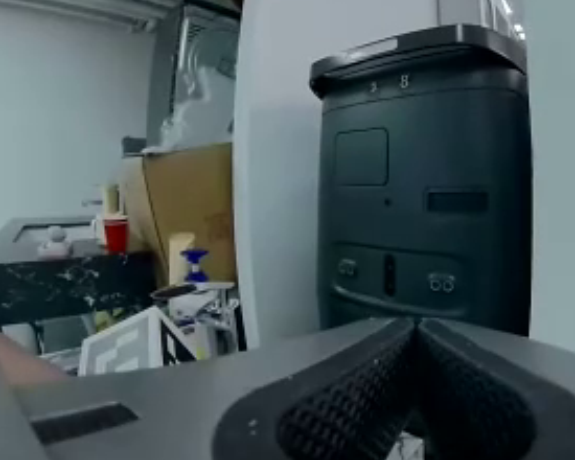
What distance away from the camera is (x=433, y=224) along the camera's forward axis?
0.55m

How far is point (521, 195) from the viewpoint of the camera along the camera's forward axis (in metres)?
0.45

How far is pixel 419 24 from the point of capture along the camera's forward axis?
1.31 metres

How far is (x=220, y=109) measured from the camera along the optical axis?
1747mm

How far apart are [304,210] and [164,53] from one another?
1.42 meters

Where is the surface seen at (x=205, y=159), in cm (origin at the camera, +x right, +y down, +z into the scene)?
(-24.9, -20.1, 98.2)

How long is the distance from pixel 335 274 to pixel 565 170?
674 millimetres

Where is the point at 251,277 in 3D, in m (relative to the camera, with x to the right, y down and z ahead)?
(-0.101, 0.132, 0.951)

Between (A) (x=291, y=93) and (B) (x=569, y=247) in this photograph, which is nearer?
(B) (x=569, y=247)

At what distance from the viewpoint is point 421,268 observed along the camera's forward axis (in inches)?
23.17

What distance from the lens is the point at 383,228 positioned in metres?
0.65

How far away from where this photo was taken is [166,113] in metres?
1.67

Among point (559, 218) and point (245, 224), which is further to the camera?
point (245, 224)

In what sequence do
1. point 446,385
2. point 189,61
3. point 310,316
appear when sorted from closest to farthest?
point 446,385
point 310,316
point 189,61

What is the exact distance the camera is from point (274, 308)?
0.99 metres

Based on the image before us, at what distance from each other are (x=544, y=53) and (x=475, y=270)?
458 mm

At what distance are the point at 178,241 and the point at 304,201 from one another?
52.9cm

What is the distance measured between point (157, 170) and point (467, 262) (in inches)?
32.03

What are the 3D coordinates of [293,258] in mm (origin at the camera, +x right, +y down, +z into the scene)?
(18, 86, 1012)

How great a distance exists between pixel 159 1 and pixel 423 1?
257.6 cm

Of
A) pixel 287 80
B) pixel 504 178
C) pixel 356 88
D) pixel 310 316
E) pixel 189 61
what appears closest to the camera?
pixel 504 178

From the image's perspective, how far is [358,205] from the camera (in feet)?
2.29

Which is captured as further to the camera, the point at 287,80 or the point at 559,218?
the point at 287,80
